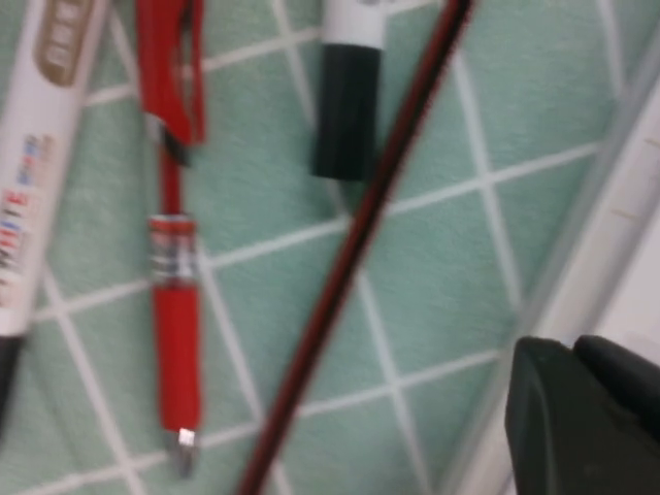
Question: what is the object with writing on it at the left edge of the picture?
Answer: a white marker

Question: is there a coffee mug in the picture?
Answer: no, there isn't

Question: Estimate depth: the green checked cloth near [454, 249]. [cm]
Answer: 16.2

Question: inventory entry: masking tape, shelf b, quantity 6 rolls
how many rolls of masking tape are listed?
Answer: there are 6 rolls of masking tape listed.

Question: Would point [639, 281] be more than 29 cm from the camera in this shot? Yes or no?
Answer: no

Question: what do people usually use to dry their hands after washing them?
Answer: a towel

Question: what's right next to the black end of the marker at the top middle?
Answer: a long dark red stick

